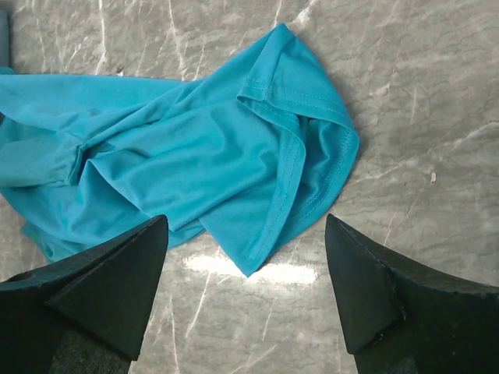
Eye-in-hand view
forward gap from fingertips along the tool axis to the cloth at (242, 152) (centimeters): 13.5
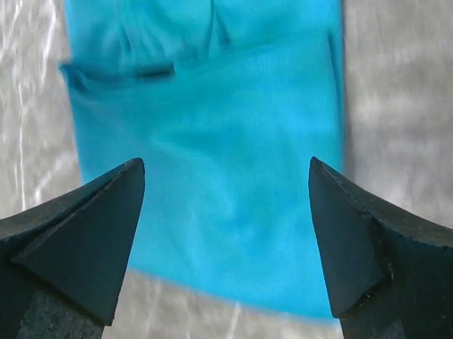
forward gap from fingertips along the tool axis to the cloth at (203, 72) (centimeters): 9.0
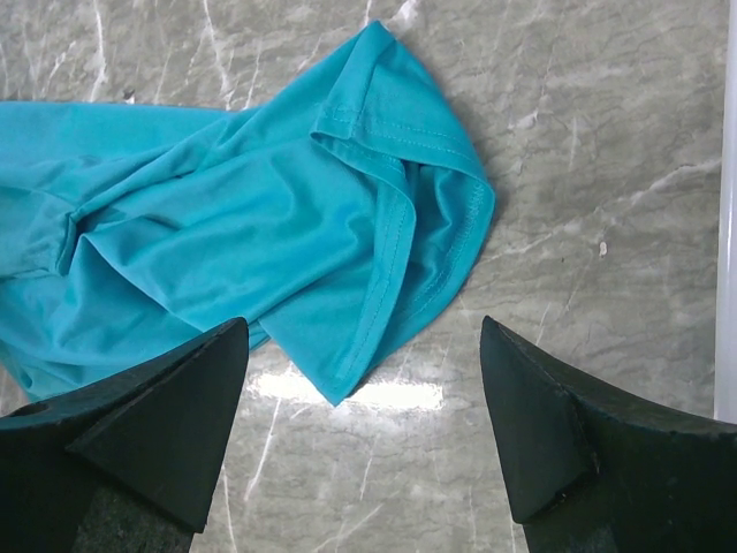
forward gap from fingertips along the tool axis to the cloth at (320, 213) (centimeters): 13.4
